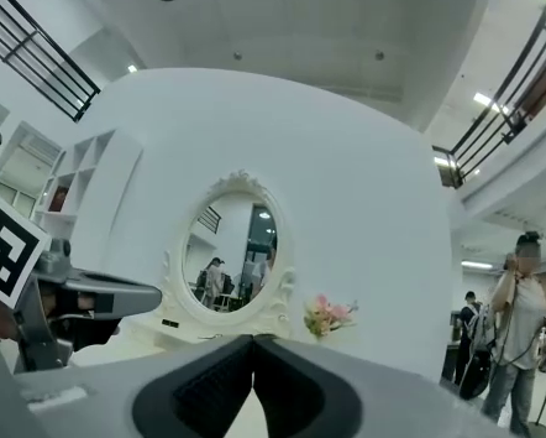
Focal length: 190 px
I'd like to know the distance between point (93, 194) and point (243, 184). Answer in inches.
~36.6 in
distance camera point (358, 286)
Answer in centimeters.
~69.9 cm
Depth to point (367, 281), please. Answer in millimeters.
~703 mm
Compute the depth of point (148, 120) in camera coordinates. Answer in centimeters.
~134.6 cm
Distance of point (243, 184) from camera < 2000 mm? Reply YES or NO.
YES
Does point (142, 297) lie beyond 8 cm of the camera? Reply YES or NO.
YES
